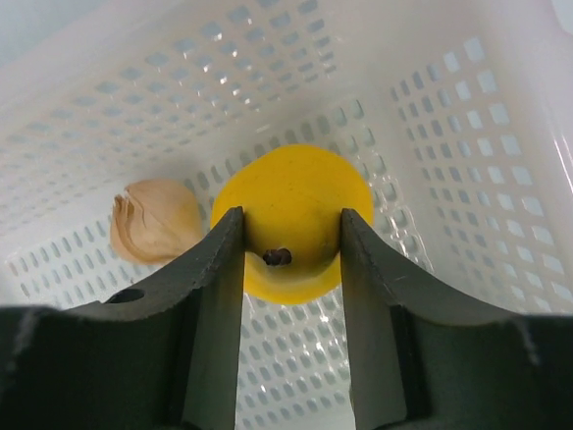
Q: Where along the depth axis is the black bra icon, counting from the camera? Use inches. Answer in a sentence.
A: This image doesn't seem to have a black bra icon in it.
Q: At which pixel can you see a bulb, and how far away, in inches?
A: (152, 221), 7.6 inches
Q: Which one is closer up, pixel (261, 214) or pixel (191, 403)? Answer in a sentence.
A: The nearer one is pixel (191, 403).
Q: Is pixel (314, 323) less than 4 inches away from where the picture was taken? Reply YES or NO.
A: NO.
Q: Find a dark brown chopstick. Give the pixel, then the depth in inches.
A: The camera can't see the dark brown chopstick from here.
